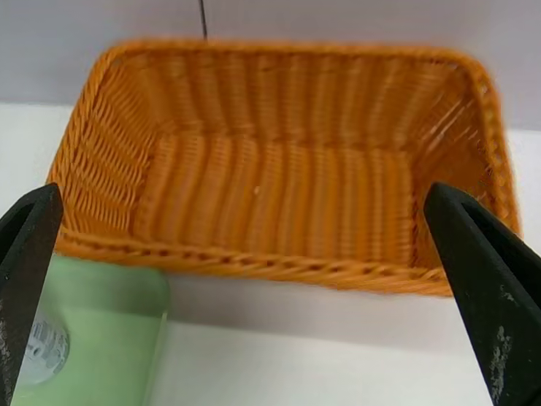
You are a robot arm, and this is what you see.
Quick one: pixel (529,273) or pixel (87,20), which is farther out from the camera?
pixel (87,20)
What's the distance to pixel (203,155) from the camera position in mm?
421
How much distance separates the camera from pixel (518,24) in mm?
366
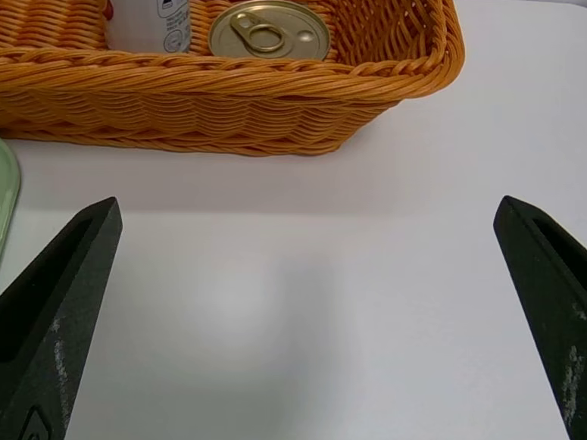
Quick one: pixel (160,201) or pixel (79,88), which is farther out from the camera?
pixel (160,201)
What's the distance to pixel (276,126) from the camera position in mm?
261
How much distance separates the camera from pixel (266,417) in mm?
217
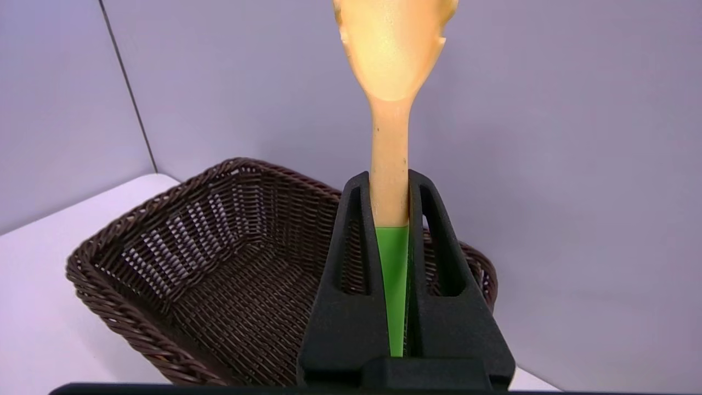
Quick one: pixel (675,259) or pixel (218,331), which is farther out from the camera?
pixel (218,331)
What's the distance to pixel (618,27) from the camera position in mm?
200
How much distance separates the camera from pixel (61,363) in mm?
315
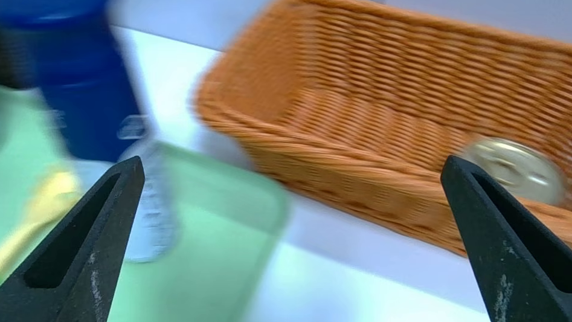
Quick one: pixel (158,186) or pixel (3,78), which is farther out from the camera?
pixel (3,78)
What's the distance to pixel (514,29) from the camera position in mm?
341
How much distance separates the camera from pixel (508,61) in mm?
337
